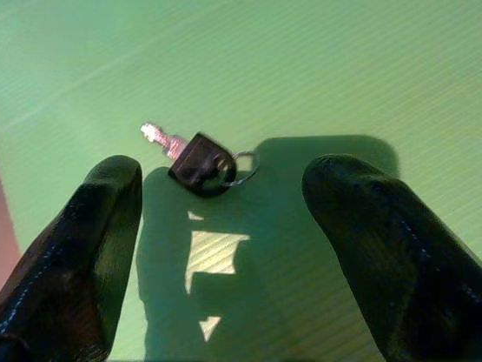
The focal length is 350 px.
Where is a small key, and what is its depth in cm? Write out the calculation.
Position in the image: (205, 168)
Edges: (172, 177), (201, 134)
Size in the image = √((201 - 172)² + (177 - 134)²) = 52 px
Actual size ≈ 2.0 cm
Distance from the camera = focal length · actual size / size in the image = 350 · 2.0 / 52 = 13.5 cm
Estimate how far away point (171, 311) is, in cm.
11.4
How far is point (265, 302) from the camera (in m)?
0.11
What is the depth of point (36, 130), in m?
0.15
